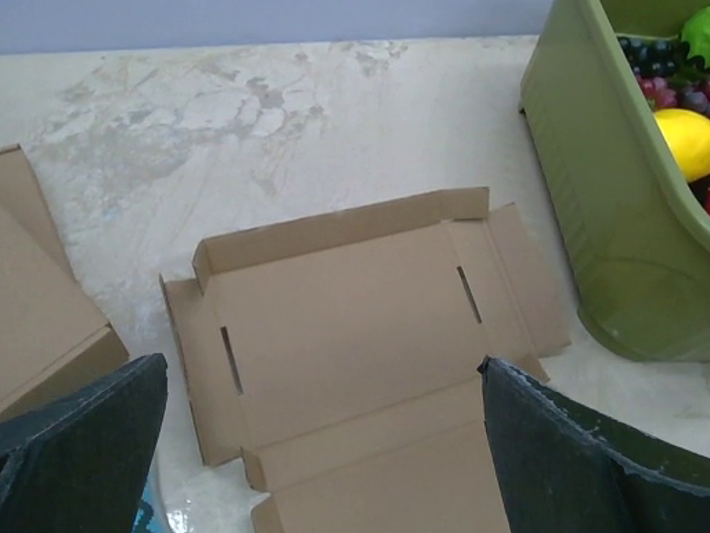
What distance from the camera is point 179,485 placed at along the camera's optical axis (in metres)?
0.35

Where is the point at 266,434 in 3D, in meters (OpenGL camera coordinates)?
(-0.062, -0.117, -0.374)

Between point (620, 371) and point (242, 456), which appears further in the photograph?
point (620, 371)

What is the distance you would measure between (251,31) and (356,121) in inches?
6.02

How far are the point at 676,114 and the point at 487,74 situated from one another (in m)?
0.22

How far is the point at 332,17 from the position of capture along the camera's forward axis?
1.905 feet

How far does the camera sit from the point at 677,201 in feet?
1.04

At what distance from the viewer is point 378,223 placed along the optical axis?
44.2 cm

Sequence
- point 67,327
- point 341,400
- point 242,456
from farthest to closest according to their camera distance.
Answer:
point 341,400, point 242,456, point 67,327

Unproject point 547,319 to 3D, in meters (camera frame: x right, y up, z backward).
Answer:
(0.162, -0.044, -0.453)

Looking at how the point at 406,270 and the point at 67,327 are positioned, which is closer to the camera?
the point at 67,327

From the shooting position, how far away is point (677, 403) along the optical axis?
0.43m

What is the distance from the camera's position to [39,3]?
496mm

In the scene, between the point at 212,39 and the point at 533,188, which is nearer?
the point at 533,188

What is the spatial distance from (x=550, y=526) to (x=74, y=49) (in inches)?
23.88

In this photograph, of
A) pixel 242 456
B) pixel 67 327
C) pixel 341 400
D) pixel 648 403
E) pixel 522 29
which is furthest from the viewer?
pixel 522 29

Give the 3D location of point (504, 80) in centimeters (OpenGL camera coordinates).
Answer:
(16.7, 20.7, -60.7)

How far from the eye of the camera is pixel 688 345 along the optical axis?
388 millimetres

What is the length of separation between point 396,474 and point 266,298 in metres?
0.16

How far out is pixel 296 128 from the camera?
0.53 m

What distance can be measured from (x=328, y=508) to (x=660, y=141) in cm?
31.8

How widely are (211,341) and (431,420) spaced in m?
0.17

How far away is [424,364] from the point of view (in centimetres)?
41.9
